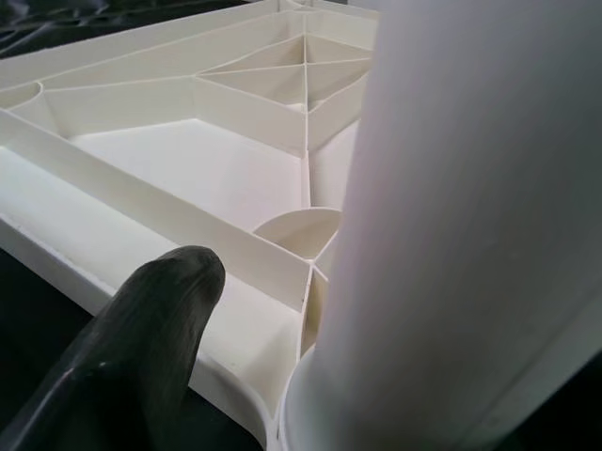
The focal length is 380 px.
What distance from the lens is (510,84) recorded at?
4.6 centimetres

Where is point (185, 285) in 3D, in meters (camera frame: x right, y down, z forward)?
(-0.021, 0.012, 0.069)

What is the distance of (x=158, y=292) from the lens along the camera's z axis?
6.6 cm

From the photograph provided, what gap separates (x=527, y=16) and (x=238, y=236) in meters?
0.115

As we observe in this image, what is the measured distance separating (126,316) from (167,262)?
0.055 feet

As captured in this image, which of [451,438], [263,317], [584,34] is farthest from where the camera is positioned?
[263,317]

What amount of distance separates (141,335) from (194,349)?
2.7 cm

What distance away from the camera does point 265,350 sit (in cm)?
12.1

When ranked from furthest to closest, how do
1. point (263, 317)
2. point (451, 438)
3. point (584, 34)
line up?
point (263, 317)
point (451, 438)
point (584, 34)

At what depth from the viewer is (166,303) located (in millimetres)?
65

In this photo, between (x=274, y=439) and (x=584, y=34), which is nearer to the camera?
(x=584, y=34)

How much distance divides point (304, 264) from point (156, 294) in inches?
2.70

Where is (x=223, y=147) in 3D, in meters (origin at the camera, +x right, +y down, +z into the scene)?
(-0.045, -0.042, 0.214)

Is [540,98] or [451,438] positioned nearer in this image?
[540,98]

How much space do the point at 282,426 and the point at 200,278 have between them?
35mm

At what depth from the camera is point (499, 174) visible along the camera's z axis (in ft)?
0.202

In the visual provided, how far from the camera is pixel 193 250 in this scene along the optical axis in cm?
8.8

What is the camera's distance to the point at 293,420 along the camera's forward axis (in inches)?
3.07

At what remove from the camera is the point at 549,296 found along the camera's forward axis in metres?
0.059

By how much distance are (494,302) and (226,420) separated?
82 mm

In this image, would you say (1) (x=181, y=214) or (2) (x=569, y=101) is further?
(1) (x=181, y=214)

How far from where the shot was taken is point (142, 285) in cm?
7.0

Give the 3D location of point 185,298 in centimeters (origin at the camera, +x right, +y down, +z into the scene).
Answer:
(-2.1, 1.4, 6.8)
